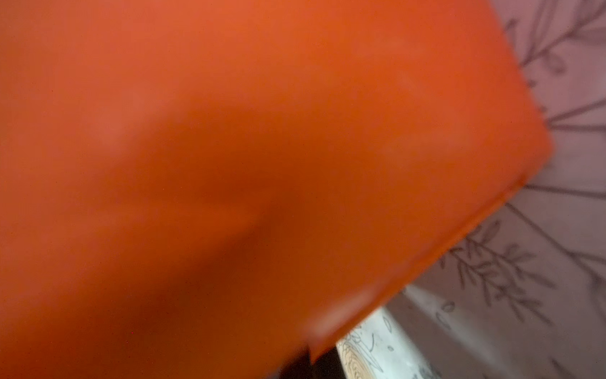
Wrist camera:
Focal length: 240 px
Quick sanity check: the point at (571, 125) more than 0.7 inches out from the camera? Yes
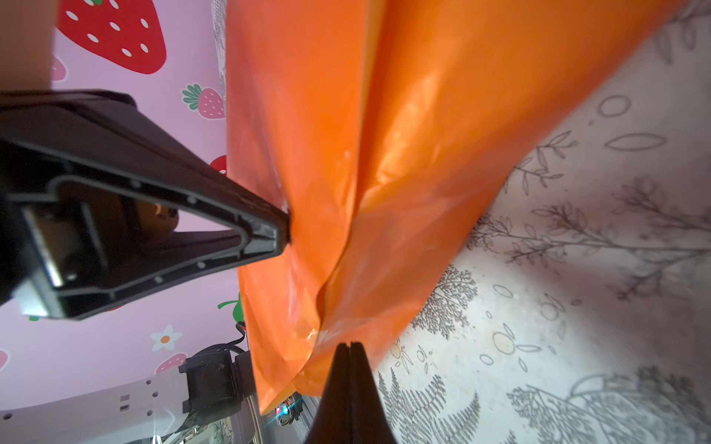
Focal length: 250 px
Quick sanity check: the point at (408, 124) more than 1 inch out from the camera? Yes
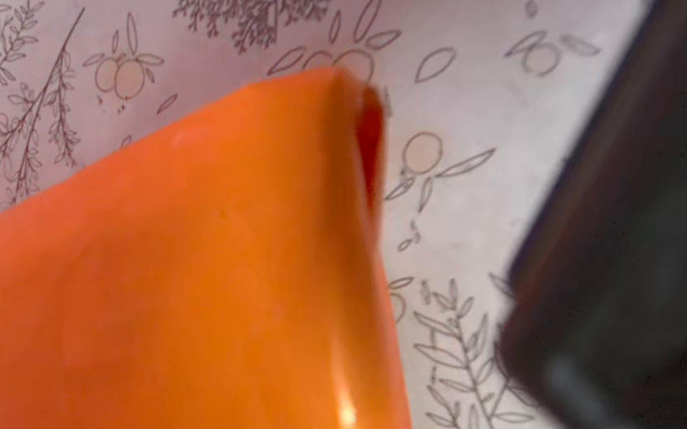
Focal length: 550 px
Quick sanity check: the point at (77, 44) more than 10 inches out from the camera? No
